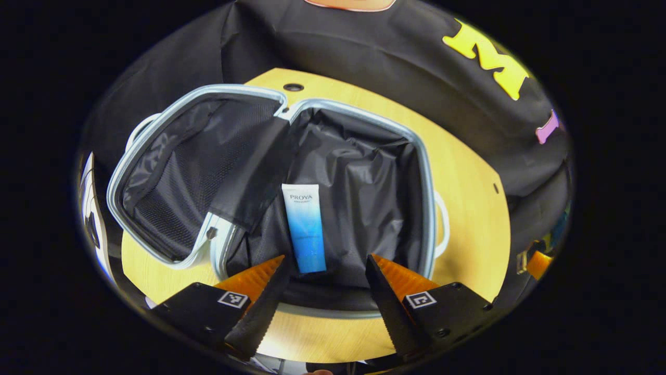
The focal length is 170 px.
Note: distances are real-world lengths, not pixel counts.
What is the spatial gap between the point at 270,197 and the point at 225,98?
0.744 feet

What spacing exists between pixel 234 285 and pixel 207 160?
16.7 centimetres

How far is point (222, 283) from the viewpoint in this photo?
2.89 inches

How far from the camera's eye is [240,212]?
0.12 metres

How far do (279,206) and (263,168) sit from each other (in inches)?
2.30

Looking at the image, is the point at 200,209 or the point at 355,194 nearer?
the point at 200,209

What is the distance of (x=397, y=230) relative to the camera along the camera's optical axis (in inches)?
8.61

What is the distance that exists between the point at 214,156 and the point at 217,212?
9.7cm

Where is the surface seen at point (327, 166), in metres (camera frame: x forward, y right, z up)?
(0.244, -0.007, 0.038)

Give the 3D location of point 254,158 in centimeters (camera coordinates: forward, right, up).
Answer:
(15.1, -7.8, 3.5)

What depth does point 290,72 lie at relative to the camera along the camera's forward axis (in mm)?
380

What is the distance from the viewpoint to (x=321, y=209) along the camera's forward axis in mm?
210

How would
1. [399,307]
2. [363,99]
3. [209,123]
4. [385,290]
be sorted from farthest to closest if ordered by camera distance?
[363,99] > [209,123] > [385,290] > [399,307]

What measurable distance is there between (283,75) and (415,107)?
0.43m

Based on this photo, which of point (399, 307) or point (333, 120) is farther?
point (333, 120)

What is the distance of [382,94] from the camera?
42.2 centimetres

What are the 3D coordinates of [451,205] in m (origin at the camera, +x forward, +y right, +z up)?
(0.292, 0.261, -0.041)

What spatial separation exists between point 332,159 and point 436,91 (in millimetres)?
440

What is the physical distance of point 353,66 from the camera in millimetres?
354

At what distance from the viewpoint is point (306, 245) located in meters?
0.17

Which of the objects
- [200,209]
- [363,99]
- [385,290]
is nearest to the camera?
[385,290]

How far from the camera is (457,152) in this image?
40.8 cm

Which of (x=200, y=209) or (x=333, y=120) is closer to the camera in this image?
(x=200, y=209)
